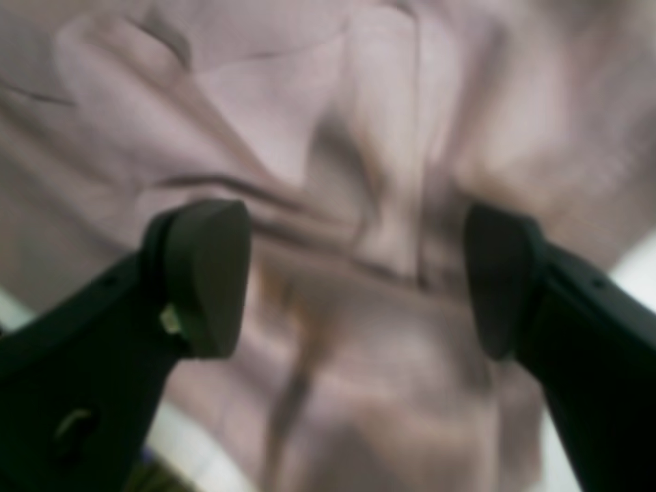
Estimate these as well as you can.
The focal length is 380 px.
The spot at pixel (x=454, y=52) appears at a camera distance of 14.1 cm.
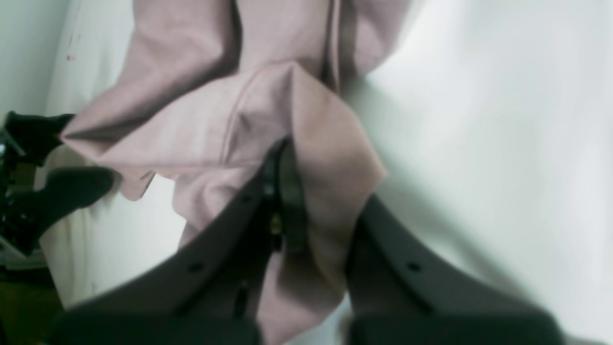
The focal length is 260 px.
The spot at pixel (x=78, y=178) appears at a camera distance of 25.8 cm.
